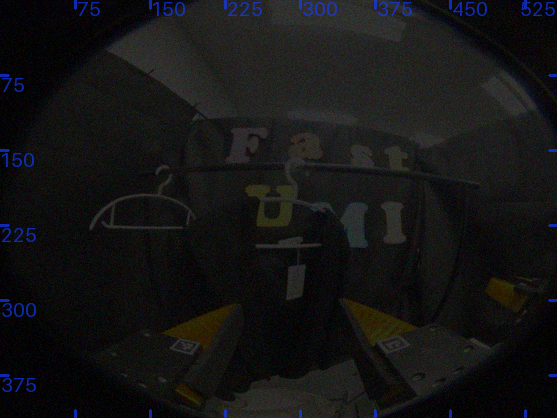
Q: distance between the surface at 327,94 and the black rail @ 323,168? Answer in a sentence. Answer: A string stretched from the surface at 327,94 to the black rail @ 323,168 would measure 2884 millimetres.
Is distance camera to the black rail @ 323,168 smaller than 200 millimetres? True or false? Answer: false
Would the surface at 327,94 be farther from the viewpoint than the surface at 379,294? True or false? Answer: true
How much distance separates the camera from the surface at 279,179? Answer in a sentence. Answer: The distance between the lens and the surface at 279,179 is 1212 millimetres.
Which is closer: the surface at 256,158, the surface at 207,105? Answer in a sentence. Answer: The surface at 256,158 and the surface at 207,105 differ in depth, and the closer of them is the surface at 256,158.
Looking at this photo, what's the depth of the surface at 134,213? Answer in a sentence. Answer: The surface at 134,213 lies at roughly 798 millimetres from the camera.
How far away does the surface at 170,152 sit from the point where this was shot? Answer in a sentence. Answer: Relative to the camera, the surface at 170,152 sits at a depth of 1106 millimetres.
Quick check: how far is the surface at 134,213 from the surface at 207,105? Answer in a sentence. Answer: The estimated distance from the surface at 207,105 to the surface at 134,213 is 2134 millimetres.
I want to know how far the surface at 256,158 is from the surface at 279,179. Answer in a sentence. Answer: In the real scene, the surface at 256,158 and the surface at 279,179 are separated by 258 millimetres, point to point.
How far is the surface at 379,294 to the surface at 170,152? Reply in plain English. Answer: Straight-line distance, the surface at 379,294 to the surface at 170,152: 1814 millimetres.
